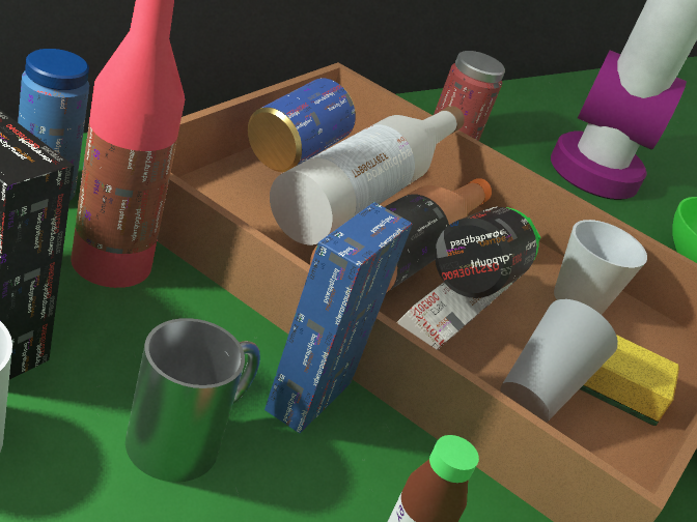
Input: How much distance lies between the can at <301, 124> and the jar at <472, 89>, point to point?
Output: ~33.7 cm.
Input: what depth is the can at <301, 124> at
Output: ~99.5 cm.
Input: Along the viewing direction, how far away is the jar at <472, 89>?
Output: ~124.4 cm.
